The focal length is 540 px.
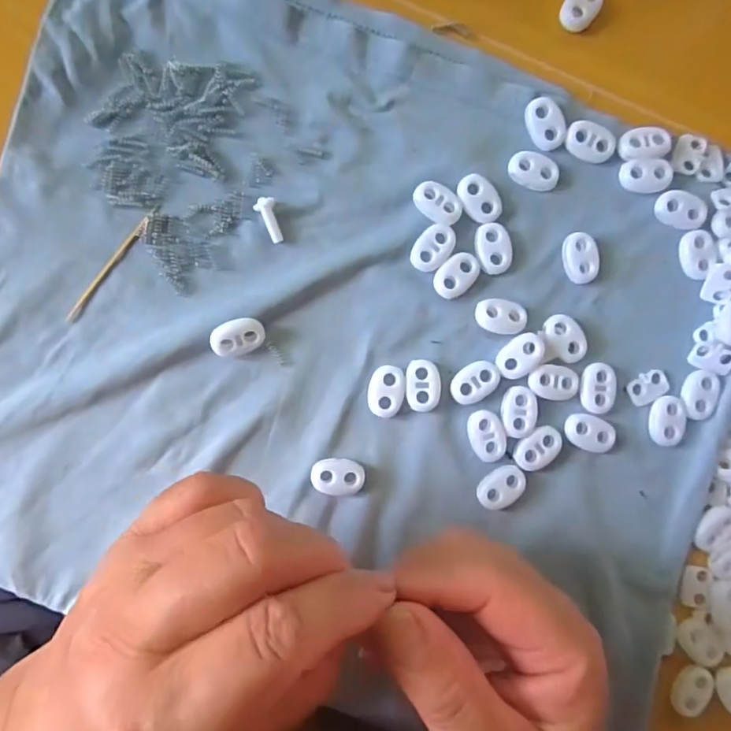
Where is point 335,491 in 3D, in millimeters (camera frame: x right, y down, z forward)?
(-12, 53, 226)

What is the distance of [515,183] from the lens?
0.240 meters

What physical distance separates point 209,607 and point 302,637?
2.5 cm

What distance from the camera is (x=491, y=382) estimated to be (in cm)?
23.3

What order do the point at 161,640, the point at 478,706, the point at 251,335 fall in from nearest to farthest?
the point at 161,640, the point at 478,706, the point at 251,335

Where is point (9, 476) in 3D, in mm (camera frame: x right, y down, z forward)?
(-148, 46, 223)

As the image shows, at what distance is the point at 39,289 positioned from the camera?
22.4 cm

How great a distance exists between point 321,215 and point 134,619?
0.166 metres

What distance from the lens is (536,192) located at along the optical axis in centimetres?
24.0

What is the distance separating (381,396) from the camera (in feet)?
0.759

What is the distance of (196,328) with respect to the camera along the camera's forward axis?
22.6cm

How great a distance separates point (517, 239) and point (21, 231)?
211mm

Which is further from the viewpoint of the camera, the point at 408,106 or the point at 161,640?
the point at 408,106

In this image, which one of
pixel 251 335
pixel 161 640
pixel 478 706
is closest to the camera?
pixel 161 640

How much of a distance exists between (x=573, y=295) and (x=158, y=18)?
0.712ft

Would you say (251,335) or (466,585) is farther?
(251,335)

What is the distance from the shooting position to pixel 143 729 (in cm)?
12.6

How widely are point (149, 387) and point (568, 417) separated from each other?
0.182m

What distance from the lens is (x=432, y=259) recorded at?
0.767 feet

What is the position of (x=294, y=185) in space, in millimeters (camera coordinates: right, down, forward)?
(-31, -78, 232)

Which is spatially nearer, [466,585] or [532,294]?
[466,585]

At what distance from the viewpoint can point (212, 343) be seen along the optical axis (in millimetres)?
222

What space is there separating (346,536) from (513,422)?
0.087m
